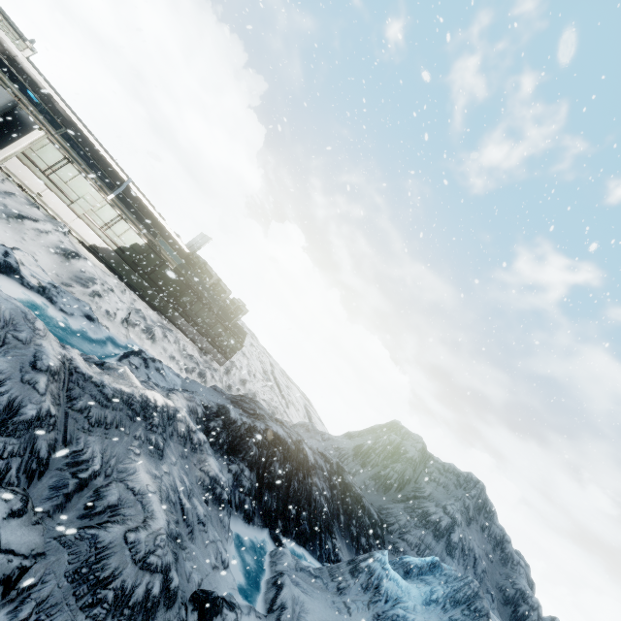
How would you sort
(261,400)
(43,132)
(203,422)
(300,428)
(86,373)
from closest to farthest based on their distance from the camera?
(86,373)
(203,422)
(43,132)
(261,400)
(300,428)

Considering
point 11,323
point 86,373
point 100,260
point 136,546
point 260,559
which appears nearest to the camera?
point 136,546

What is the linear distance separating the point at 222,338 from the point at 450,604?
2069 cm

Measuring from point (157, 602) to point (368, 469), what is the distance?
28.7m

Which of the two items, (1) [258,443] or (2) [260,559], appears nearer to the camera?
(2) [260,559]

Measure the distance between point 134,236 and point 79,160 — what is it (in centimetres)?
471

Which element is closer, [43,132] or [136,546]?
[136,546]

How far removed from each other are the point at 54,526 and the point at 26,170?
18.7 m

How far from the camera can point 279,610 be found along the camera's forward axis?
27.3 feet

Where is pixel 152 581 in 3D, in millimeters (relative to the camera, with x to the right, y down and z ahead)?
(-2696, 4637, 5309)

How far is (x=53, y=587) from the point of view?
441 cm

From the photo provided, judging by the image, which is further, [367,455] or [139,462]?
[367,455]

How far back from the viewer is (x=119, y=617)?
467 centimetres

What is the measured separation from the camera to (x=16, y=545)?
4.39 meters

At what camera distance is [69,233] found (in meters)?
17.9

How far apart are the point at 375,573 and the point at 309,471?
760 cm

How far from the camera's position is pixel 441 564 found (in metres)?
12.7

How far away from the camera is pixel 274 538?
1228cm

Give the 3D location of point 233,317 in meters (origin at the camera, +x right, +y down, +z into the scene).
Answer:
(-6.57, 0.62, 26.45)

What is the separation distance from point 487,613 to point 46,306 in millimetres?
17991

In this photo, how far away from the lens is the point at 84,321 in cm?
1300

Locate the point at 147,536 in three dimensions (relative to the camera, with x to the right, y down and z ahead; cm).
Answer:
(-300, 414, 569)

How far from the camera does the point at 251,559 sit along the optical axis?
10.3 meters
